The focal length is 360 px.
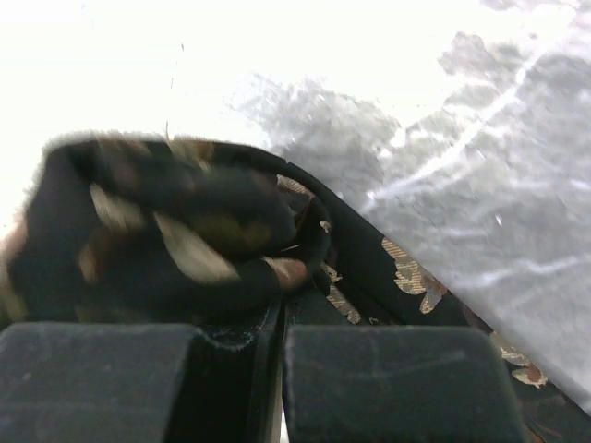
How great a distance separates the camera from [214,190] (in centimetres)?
7.7

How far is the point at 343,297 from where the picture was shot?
0.141m

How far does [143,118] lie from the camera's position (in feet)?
0.530

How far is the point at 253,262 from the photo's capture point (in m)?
0.086

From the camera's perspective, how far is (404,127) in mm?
121

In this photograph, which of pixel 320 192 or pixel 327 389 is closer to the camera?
pixel 327 389

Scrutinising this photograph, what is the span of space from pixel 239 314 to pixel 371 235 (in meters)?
0.067

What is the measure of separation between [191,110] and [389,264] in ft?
0.332

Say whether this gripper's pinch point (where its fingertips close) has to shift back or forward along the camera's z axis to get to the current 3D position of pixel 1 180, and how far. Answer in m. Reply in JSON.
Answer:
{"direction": "forward", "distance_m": 0.068}

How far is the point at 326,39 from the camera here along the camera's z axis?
121 millimetres

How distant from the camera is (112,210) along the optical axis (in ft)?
0.207

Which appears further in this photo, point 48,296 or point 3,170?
point 3,170

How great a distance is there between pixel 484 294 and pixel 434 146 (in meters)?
0.057

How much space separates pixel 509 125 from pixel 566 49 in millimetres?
23

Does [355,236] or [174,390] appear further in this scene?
[355,236]

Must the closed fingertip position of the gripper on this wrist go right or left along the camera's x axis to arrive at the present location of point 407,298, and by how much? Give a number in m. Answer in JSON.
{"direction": "right", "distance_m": 0.044}

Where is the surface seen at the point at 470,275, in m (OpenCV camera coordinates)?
(0.060, 0.020, 0.129)

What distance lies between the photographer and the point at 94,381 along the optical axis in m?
0.031

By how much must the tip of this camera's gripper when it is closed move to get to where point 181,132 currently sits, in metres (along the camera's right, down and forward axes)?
(-0.047, -0.056, 0.007)

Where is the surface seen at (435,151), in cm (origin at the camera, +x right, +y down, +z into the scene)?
(4.4, -2.2, 12.0)

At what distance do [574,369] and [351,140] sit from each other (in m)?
0.112

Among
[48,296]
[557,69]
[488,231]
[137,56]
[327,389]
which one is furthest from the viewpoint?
[137,56]

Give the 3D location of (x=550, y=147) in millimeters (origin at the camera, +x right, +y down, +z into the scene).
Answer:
(74, -22, 107)

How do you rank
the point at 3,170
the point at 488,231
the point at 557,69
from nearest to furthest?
the point at 557,69, the point at 488,231, the point at 3,170

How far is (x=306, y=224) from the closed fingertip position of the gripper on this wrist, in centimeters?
2.7

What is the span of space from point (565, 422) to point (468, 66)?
0.127 m

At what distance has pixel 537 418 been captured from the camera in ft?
0.426
